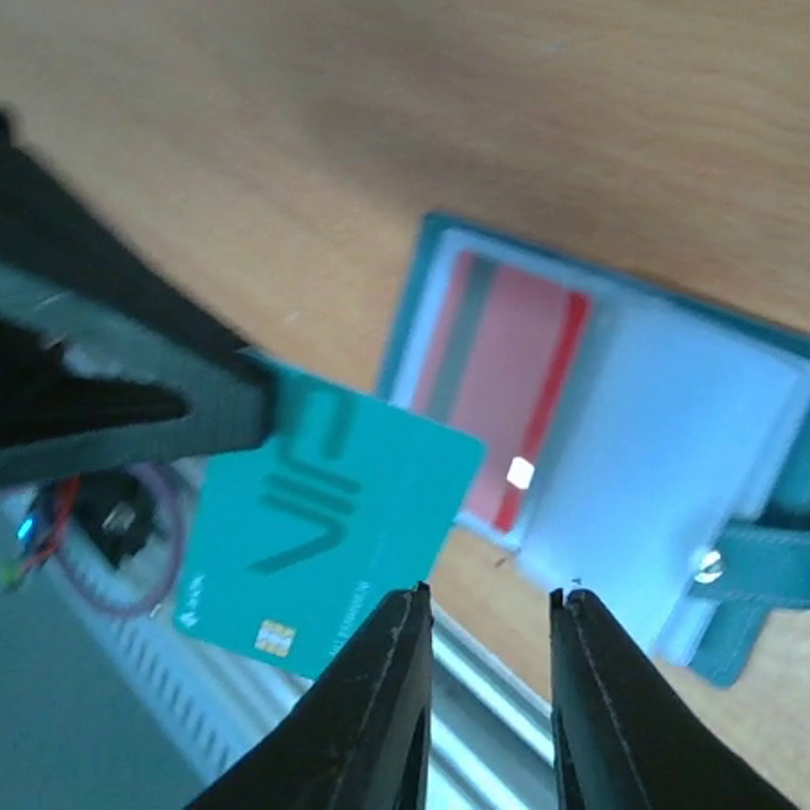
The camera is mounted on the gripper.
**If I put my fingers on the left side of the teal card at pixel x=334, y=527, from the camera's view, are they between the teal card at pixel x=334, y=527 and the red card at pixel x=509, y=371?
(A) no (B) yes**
A

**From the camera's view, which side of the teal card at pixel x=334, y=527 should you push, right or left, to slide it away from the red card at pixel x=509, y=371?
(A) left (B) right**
B

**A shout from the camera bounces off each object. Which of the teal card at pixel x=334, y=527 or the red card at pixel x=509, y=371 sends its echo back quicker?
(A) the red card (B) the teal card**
B

